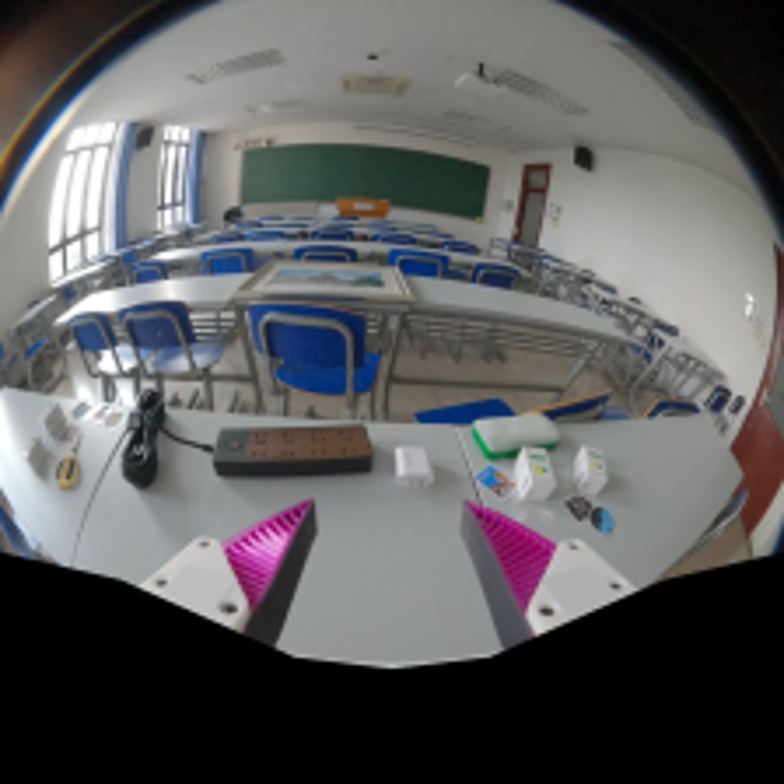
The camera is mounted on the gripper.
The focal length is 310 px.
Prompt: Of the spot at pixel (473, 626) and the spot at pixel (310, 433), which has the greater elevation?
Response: The spot at pixel (310, 433).

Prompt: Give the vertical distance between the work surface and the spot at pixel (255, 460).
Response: Roughly 32 mm.

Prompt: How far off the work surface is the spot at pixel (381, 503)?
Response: Roughly 0 mm.

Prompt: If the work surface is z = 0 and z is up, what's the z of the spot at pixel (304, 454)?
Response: Roughly 30 mm.

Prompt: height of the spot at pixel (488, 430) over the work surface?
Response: Roughly 33 mm.

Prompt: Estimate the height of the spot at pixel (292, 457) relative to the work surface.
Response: Roughly 32 mm.

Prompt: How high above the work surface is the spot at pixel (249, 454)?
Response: Roughly 31 mm.

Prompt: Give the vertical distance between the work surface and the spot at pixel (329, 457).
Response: Roughly 30 mm.

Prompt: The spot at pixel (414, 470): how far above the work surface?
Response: Roughly 24 mm.

